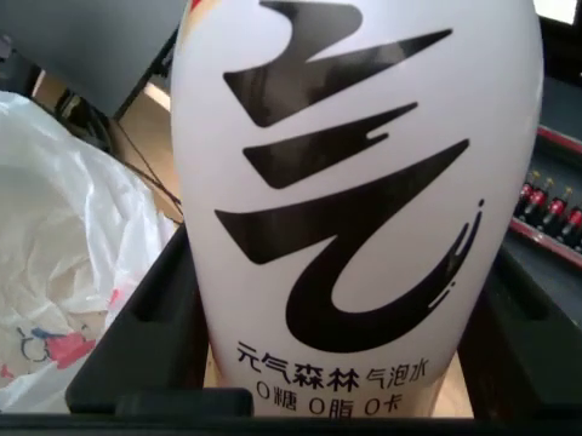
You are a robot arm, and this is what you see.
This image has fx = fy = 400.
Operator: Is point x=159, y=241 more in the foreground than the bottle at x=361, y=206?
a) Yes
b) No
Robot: b
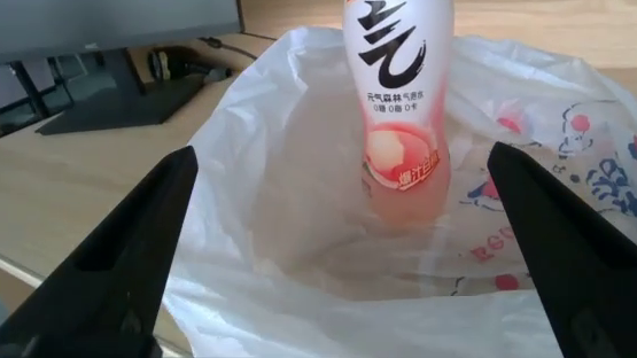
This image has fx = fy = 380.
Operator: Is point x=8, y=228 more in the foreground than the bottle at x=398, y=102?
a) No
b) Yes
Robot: a
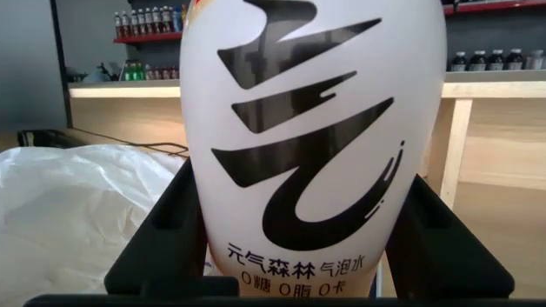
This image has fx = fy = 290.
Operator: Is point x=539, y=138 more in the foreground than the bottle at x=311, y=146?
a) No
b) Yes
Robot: a
